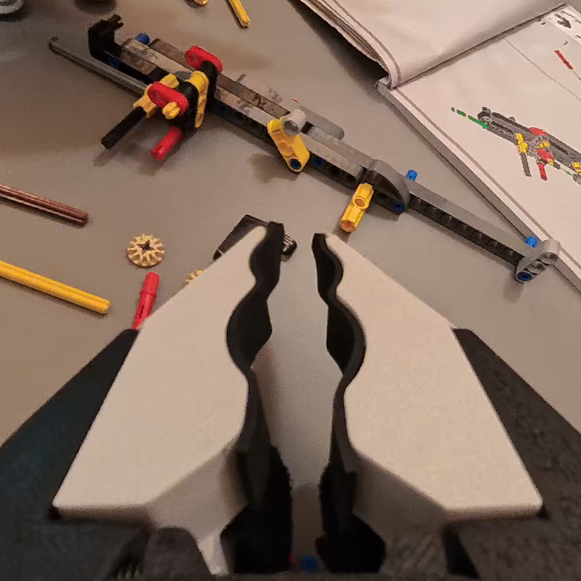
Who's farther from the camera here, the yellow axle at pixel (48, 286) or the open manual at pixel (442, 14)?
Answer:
It's the open manual.
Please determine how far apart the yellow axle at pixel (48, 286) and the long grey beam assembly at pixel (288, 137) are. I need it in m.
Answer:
The distance is about 0.108 m.
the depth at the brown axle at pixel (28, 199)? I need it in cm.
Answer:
The brown axle at pixel (28, 199) sits about 17.1 cm away.
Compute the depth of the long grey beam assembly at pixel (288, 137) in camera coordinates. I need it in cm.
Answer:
Close to 19.8 cm.
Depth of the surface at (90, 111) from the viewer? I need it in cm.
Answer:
Approximately 19.9 cm.
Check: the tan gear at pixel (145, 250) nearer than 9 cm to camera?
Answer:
No
